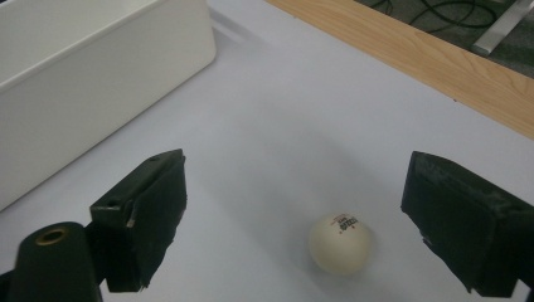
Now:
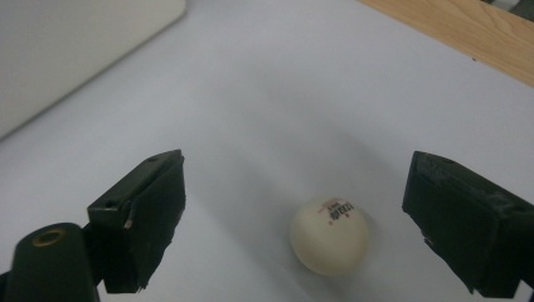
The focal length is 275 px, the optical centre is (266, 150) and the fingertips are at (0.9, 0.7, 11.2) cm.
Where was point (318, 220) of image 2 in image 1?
[330, 230]
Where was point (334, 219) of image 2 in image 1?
[343, 230]
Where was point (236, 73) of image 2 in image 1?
[257, 110]
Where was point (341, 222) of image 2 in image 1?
[349, 232]
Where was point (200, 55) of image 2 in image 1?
[228, 95]
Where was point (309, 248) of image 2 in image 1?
[323, 253]
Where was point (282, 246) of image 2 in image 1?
[300, 253]
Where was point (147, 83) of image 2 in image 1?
[183, 119]
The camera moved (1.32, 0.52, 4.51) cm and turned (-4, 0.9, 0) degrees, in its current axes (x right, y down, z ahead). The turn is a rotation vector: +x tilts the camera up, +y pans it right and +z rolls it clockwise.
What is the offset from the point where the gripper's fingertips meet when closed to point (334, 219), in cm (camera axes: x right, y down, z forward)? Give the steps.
Same point in image 1: (343, 230)
Lens distortion: small
Corrected for the turn = (343, 230) rotated by (4, -0.9, 0) degrees = (337, 209)
Parallax in y = 209 − 219 = -10 px
Pixels from centre = 209 − 150 = 59 px
Depth = (focal length × move down − pixels from centre × move ahead) / parallax = (275 × 0.52 − 59 × 4.51) / (-10) = (143 − 266.09) / (-10) = -123.09 / (-10) = 12.3 cm
Right of the camera = (x − centre x) × depth / focal length = (334 − 266) × 12.3 / 275 = 3.0 cm
Down from the camera = (y − centre y) × depth / focal length = (219 − 150) × 12.3 / 275 = 3.1 cm
Offset = (right, down, depth) − fingertips = (3.0, 3.1, 12.3) − (0.9, 0.7, 11.2) = (2.1, 2.4, 1.1) cm
If I closed now, would that point be between the fingertips? no
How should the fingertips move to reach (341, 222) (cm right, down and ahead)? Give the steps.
Same point in image 1: (349, 232)
Lens distortion: small
Corrected for the turn = (349, 232) rotated by (4, -0.9, 0) degrees = (343, 211)
Parallax in y = 211 − 222 = -11 px
Pixels from centre = 211 − 150 = 61 px
Depth = (focal length × move down − pixels from centre × move ahead) / parallax = (275 × 0.52 − 61 × 4.51) / (-11) = (143 − 275.11) / (-11) = -132.11 / (-11) = 12.0 cm
Right of the camera = (x − centre x) × depth / focal length = (341 − 266) × 12.0 / 275 = 3.3 cm
Down from the camera = (y − centre y) × depth / focal length = (222 − 150) × 12.0 / 275 = 3.1 cm
Offset = (right, down, depth) − fingertips = (3.3, 3.1, 12.0) − (0.9, 0.7, 11.2) = (2.4, 2.4, 0.8) cm
If I closed now, would that point be between the fingertips? no
